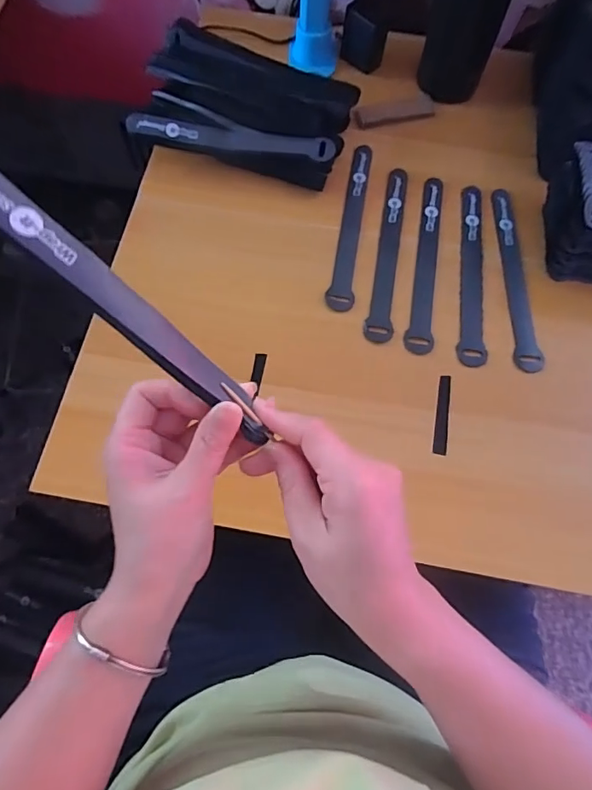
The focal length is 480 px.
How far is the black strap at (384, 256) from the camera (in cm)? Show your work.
Edge pixels: (394, 169), (378, 344)
Actual size ≈ 16.8 cm
Size in the image = √((394 - 378)² + (344 - 169)²) = 176 px
Depth = focal length · actual size / size in the image = 480 · 16.8 / 176 = 45.8 cm
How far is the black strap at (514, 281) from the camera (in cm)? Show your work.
Edge pixels: (493, 191), (532, 373)
Actual size ≈ 17.5 cm
Size in the image = √((532 - 493)² + (373 - 191)²) = 186 px
Depth = focal length · actual size / size in the image = 480 · 17.5 / 186 = 45.2 cm
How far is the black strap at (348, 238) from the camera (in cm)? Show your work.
Edge pixels: (358, 146), (337, 312)
Actual size ≈ 16.4 cm
Size in the image = √((358 - 337)² + (312 - 146)²) = 167 px
Depth = focal length · actual size / size in the image = 480 · 16.4 / 167 = 47.1 cm
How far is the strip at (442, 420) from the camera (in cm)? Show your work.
Edge pixels: (445, 375), (439, 455)
Actual size ≈ 6.7 cm
Size in the image = √((445 - 439)² + (455 - 375)²) = 80 px
Depth = focal length · actual size / size in the image = 480 · 6.7 / 80 = 40.2 cm
